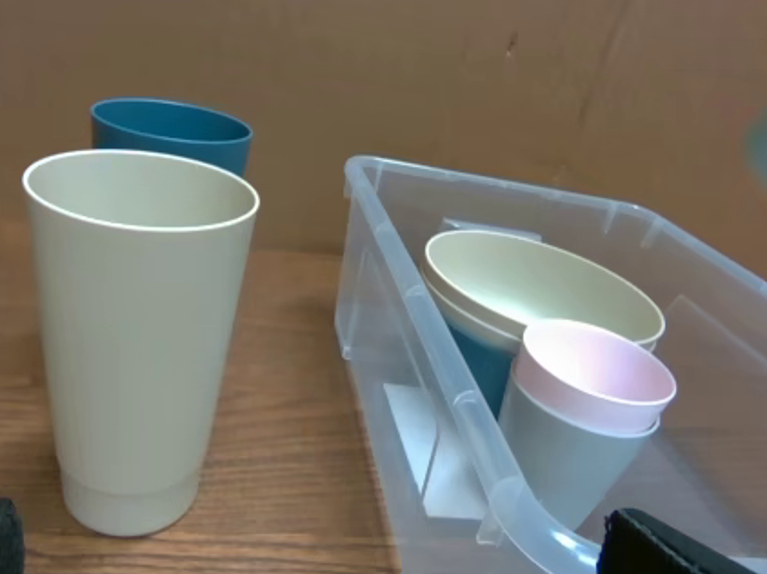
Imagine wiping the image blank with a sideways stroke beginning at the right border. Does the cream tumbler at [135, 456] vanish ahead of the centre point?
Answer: No
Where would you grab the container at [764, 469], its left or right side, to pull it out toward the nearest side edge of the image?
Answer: Right
